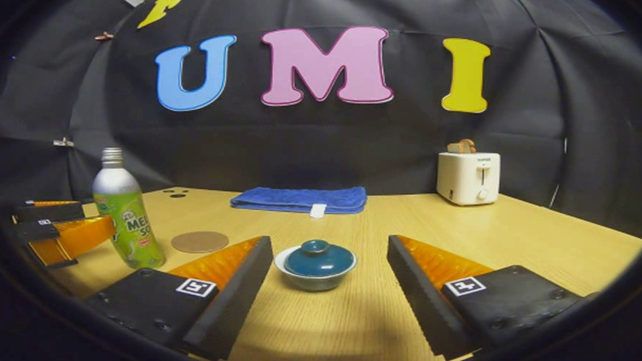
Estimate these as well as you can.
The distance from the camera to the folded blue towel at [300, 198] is 571 mm.
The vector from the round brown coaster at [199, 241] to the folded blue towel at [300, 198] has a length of 313 mm.
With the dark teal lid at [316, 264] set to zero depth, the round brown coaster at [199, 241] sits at 110 mm.
